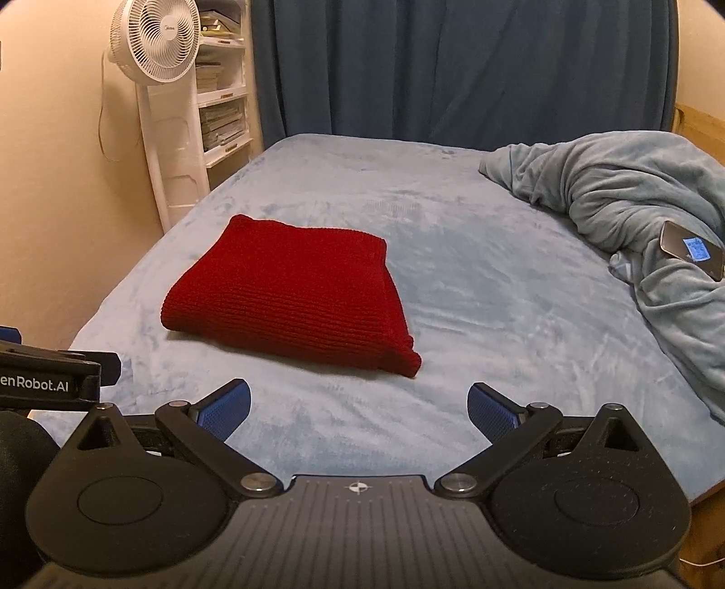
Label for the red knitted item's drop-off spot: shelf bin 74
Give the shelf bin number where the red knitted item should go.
Shelf bin 74
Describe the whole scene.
A folded red knitted item lies on a bed with a pale blue cover, and a grey-blue blanket is heaped on the right with a dark phone-like device on it. Dark blue curtains hang behind, with a white fan and shelves of papers or books on the left. A black two-fingered gripper with blue pads is in the foreground.
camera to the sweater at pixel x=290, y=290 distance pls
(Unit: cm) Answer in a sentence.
That's 39.3 centimetres.
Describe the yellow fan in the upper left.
The fan in the upper left is white, not yellow.
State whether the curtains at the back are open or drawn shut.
The curtains at the back are drawn shut.
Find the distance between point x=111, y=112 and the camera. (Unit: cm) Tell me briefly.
76.4 centimetres.
